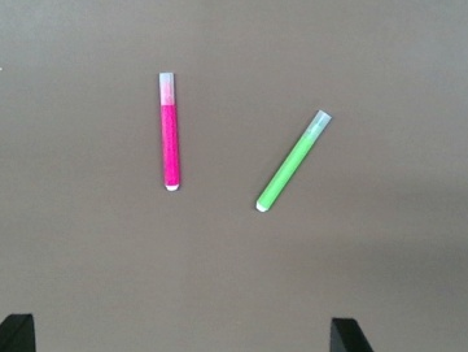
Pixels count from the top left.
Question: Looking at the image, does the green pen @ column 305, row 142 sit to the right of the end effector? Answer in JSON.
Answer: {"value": true}

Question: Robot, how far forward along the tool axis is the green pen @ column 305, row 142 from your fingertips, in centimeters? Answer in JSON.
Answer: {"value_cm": 40.2}

